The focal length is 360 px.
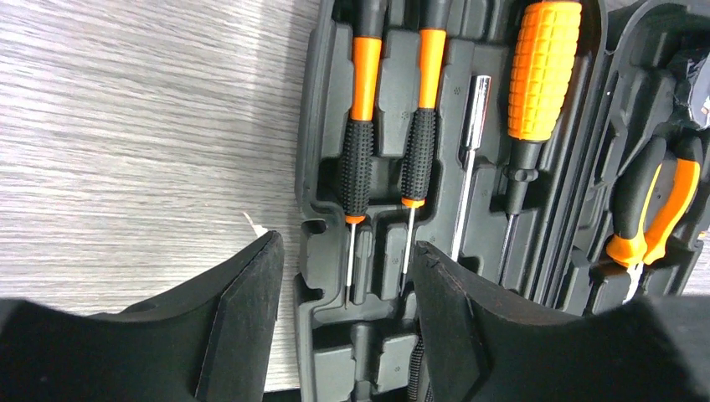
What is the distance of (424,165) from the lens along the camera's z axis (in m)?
0.17

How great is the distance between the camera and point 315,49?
13.2 cm

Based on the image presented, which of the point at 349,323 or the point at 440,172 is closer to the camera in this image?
the point at 440,172

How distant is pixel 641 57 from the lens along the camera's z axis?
22.0cm

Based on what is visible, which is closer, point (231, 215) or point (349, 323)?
point (231, 215)

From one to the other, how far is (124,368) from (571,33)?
197 millimetres

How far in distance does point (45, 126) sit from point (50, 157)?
0.01 metres

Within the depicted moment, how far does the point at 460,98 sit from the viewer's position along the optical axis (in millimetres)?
163

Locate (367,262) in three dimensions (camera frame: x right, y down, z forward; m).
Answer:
(0.006, 0.029, 0.174)

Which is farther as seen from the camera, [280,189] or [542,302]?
[542,302]

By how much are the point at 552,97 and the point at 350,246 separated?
0.12 m

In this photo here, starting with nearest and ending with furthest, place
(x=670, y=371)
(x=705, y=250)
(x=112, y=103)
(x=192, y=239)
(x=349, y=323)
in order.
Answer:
(x=670, y=371) → (x=112, y=103) → (x=192, y=239) → (x=349, y=323) → (x=705, y=250)

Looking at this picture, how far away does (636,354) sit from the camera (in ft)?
0.12

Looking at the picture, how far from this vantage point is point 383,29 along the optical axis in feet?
0.47

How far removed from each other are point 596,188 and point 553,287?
6.7 cm

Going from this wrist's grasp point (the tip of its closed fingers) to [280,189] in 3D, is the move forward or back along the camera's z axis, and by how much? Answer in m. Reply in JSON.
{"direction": "forward", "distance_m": 0.025}

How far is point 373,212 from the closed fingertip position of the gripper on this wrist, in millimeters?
29

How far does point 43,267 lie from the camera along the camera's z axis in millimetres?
149

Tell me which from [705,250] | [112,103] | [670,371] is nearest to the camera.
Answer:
[670,371]

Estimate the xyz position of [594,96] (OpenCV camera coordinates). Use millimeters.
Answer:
(122, -54, 183)

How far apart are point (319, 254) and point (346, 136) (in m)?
0.05

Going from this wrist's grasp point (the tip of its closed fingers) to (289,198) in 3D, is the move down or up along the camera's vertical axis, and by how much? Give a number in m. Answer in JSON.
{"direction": "up", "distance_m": 0.020}

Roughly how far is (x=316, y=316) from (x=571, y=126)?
0.537ft

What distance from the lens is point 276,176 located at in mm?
172

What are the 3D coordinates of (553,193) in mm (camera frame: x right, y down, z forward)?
(109, -5, 197)

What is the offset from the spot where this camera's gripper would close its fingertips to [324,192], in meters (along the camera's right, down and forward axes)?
(-0.010, -0.022, 0.004)

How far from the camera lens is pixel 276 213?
0.582ft
